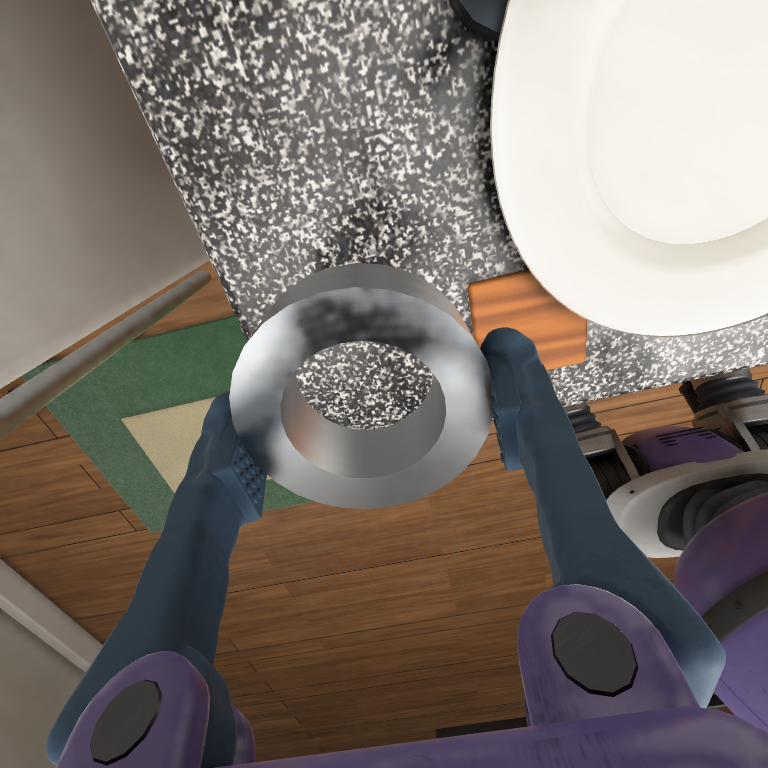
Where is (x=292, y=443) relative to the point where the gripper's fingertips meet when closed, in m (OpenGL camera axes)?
(-0.023, -0.013, 0.019)

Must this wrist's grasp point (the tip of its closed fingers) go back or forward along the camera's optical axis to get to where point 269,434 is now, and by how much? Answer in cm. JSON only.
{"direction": "back", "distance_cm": 2.2}

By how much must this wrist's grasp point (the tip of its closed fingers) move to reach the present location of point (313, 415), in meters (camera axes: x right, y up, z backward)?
(-0.021, -0.007, -0.002)

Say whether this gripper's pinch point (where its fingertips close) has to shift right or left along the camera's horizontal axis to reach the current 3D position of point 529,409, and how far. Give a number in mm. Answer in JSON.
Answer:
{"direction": "right", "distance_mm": 40}

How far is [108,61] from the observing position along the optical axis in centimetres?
59.4

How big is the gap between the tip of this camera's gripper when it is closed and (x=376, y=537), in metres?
1.723

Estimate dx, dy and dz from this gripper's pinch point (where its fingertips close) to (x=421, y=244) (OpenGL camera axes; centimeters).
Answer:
(2.7, 8.9, -9.6)

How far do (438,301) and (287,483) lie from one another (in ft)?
0.242

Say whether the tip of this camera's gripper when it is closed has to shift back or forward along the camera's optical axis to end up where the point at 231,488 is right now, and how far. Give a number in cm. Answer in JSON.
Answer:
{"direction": "back", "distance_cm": 3.0}

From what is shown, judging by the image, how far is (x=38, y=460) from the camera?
1.444 meters

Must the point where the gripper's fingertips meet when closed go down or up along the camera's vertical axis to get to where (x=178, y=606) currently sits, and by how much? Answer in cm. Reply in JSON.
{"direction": "down", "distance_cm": 3.7}

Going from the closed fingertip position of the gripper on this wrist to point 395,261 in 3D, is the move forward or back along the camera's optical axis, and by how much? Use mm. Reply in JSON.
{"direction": "forward", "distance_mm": 101}

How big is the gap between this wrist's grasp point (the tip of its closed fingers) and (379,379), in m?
0.143

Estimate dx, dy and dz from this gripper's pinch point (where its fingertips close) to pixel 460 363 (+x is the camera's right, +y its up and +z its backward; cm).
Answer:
(2.5, 1.0, 3.2)

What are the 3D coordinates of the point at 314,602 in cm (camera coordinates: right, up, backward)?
(-35.3, -111.0, -195.4)

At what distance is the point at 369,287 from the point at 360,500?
72mm

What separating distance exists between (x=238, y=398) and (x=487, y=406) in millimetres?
71

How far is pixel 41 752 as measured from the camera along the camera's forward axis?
1767 millimetres

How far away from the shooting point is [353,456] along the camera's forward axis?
0.434ft

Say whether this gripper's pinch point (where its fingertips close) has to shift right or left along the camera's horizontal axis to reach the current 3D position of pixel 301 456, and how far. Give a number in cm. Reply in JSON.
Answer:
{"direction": "left", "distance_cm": 2.1}
